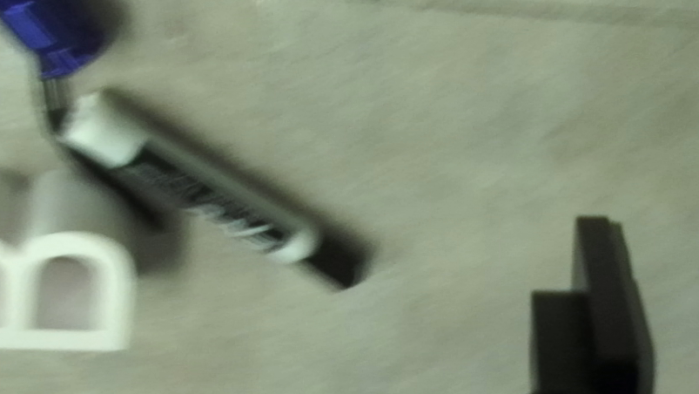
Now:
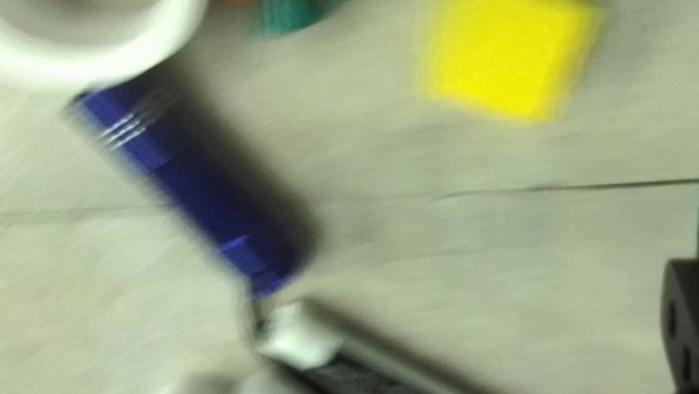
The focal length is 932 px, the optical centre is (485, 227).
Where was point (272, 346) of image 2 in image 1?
[69, 137]
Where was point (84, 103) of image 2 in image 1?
out of view
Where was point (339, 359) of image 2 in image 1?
[147, 157]
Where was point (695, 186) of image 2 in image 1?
[530, 13]
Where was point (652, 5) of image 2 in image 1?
out of view
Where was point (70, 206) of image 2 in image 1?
out of view
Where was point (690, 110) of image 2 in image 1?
out of view
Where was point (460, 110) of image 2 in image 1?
out of view
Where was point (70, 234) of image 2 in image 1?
out of view
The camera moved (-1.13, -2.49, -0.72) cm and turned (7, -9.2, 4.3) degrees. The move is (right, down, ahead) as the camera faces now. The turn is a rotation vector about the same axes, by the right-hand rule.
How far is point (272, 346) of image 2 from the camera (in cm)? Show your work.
Same point in image 1: (69, 137)
Lens distortion: small
Without the rotation = (69, 137) rotated by (-7, 9.2, -4.3) degrees = (238, 277)
Parallax in y = 277 - 346 = -69 px
Pixels from centre = 277 - 227 = 50 px
Depth = (focal length * move down - pixels from centre * move ahead) / parallax = (932 * (-2.49) - 50 * (-0.72)) / (-69) = (-2320.68 - (-36)) / (-69) = -2284.68 / (-69) = 33.1 cm
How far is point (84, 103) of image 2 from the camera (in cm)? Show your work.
Same point in image 1: out of view, so can't triangulate
Depth by eye: about 27.2 cm
